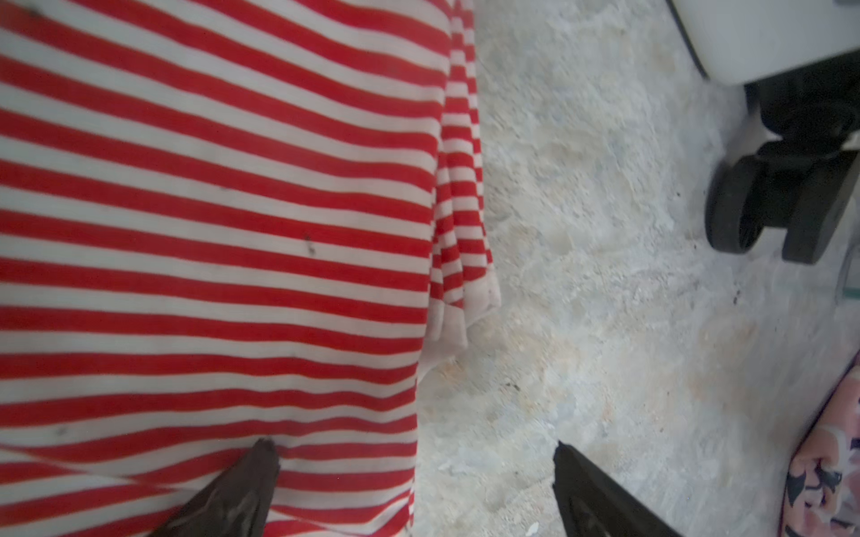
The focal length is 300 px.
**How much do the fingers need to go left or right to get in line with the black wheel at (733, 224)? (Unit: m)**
0.187 m right.

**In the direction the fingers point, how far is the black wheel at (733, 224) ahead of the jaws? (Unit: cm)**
10.8 cm in the pointing direction.

